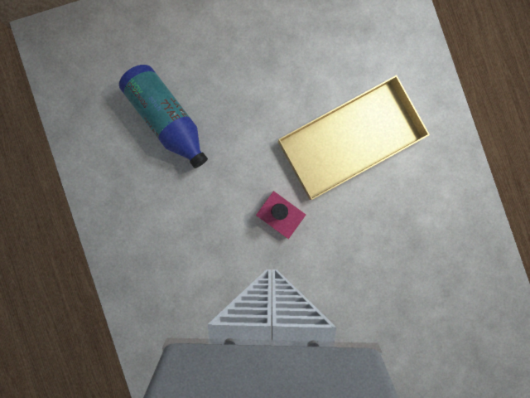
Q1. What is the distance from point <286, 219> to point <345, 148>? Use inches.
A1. 7.0

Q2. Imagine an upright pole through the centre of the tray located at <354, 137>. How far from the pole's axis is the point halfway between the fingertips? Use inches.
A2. 9.4

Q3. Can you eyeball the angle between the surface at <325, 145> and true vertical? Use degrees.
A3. 90

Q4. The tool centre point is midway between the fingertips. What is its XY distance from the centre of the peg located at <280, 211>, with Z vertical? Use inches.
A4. 1.7

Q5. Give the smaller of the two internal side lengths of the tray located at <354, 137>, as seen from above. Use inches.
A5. 4.8

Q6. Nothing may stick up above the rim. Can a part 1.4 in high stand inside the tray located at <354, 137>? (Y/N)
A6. N

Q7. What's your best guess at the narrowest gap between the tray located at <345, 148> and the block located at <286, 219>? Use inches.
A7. 1.1

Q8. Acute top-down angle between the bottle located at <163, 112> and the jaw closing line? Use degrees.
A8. 52

